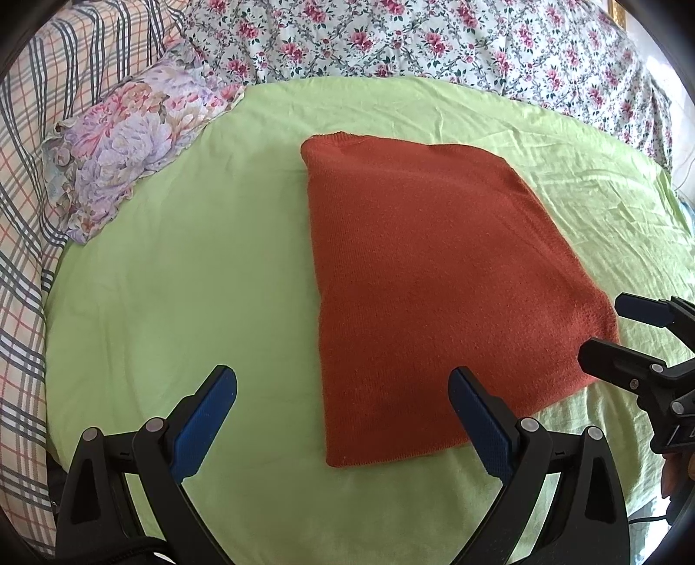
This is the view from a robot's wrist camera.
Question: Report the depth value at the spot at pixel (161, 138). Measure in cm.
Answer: It's about 35.4 cm away.

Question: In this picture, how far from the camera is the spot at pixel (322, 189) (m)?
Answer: About 0.214 m from the camera.

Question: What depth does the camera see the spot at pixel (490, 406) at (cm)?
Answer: The spot at pixel (490, 406) sits about 7.8 cm away.

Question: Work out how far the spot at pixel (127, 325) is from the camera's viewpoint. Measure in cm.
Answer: It's about 19.7 cm away.

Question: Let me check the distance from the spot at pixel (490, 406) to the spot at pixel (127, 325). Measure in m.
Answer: About 0.286 m.

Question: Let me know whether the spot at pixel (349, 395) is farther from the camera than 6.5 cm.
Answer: yes

